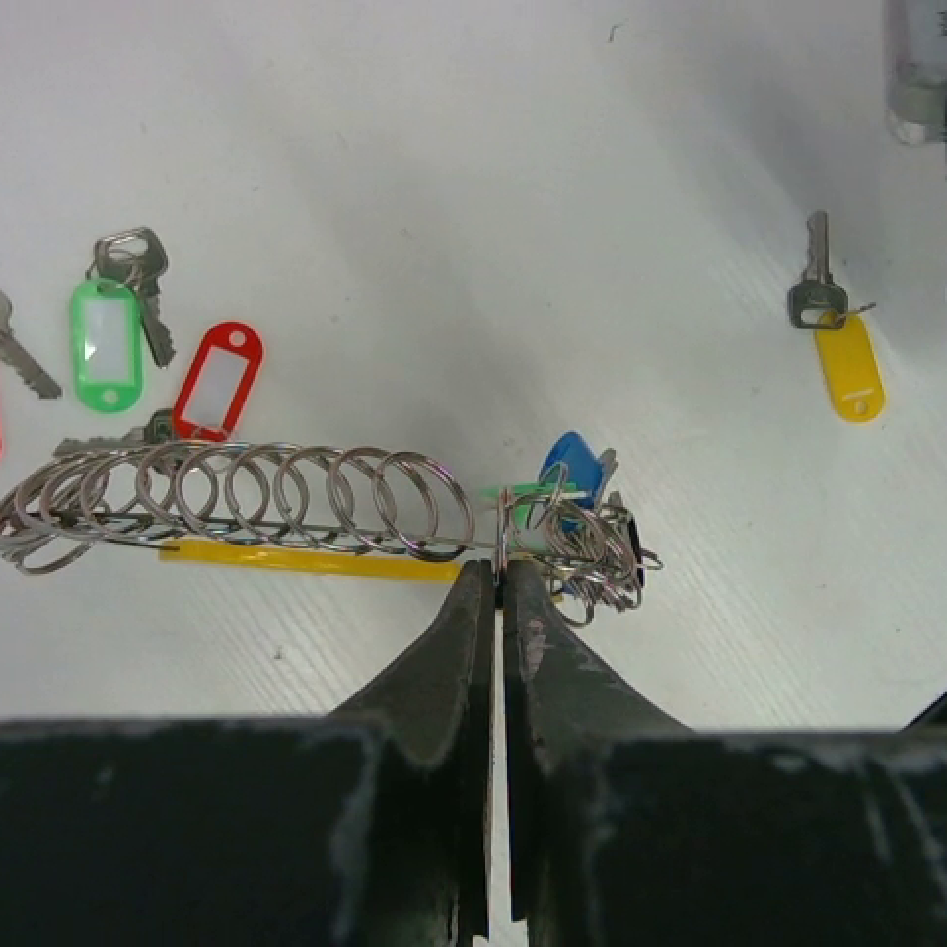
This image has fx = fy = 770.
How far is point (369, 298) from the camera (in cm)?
29.7
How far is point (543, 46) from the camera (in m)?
0.312
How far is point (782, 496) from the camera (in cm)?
31.3
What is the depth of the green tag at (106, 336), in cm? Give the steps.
Real size: about 4.8 cm
Edges: (106, 281), (106, 411)
Size in pixels = 411 - 281 = 130 px
Distance from the camera = focal length * real size / size in pixels = 770 * 4.8 / 130 = 28.4 cm
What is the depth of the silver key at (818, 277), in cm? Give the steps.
Real size: about 5.0 cm
Edges: (818, 212), (818, 328)
Size in pixels = 328 - 212 = 116 px
Distance from the camera = focal length * real size / size in pixels = 770 * 5.0 / 116 = 33.2 cm
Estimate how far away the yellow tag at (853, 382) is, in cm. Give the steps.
Real size: about 3.9 cm
Edges: (839, 330), (865, 421)
Size in pixels = sqrt((865 - 839)^2 + (421 - 330)^2) = 95 px
Distance from the camera = focal length * real size / size in pixels = 770 * 3.9 / 95 = 31.6 cm
